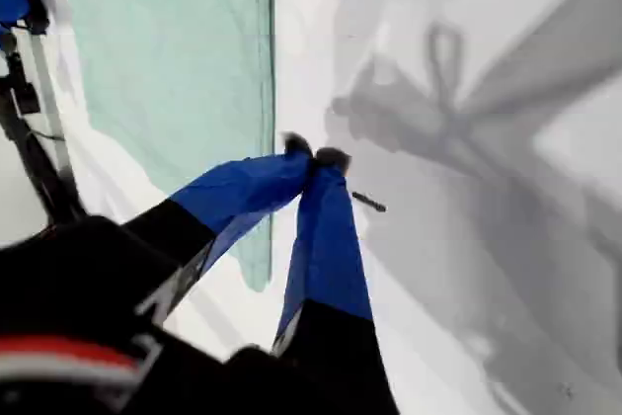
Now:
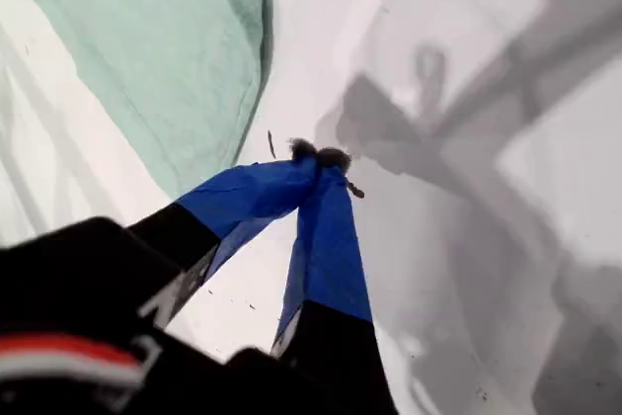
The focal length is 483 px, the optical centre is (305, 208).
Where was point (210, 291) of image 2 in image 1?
hidden
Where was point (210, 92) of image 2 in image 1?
[247, 139]
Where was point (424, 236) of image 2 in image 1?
[456, 214]
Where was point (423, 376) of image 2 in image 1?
[500, 376]
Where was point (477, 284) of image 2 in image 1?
[522, 250]
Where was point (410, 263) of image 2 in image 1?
[451, 249]
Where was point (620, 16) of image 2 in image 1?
out of view
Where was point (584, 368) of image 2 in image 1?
out of view
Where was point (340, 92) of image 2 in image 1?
[345, 95]
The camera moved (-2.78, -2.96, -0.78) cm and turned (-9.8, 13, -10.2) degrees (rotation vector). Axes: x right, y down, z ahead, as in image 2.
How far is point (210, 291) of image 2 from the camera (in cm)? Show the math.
In image 1: hidden, so can't triangulate
Estimated depth ≈ 28.3 cm
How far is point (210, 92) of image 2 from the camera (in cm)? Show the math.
In image 1: (247, 139)
Lens distortion: small
Corrected for the turn = (247, 139) rotated by (9.8, -13, 10.2) degrees = (148, 25)
Parallax in y = 25 - 92 = -67 px
Pixels from centre = 25 - 208 = -183 px
Depth = (focal length × move down - pixels from centre × move ahead) / parallax = (483 × (-2.96) - (-183) × (-0.78)) / (-67) = (-1429.68 - 142.74) / (-67) = -1572.42 / (-67) = 23.5 cm
